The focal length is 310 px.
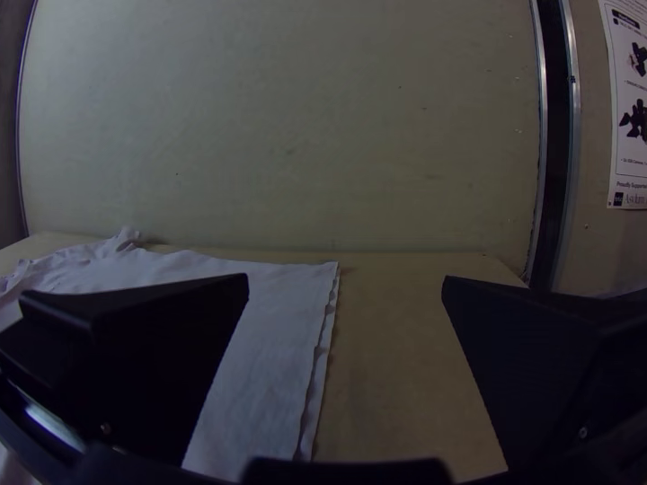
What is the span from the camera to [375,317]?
0.361 meters

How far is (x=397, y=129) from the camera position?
509 millimetres

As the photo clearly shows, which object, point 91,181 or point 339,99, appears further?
point 91,181

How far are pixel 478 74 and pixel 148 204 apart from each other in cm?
73.4

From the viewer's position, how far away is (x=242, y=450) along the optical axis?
0.184 metres

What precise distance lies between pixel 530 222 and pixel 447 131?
261 millimetres

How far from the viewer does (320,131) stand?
0.526 meters

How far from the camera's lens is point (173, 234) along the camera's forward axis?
624mm

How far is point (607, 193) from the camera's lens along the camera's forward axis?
0.469 m

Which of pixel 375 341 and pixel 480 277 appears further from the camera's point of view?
pixel 480 277

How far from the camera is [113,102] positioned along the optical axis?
0.547 m

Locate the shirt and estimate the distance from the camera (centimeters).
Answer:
(277, 359), 28.7 centimeters

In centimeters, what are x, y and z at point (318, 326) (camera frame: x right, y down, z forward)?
(-0.6, 9.6, 34.5)

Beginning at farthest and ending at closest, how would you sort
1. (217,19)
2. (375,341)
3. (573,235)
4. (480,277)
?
1. (573,235)
2. (217,19)
3. (480,277)
4. (375,341)

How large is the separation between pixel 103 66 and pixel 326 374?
80.5 centimetres

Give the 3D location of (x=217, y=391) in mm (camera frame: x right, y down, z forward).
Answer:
(-94, 134, 241)

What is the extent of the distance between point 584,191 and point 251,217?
70.5cm

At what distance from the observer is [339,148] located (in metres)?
0.531
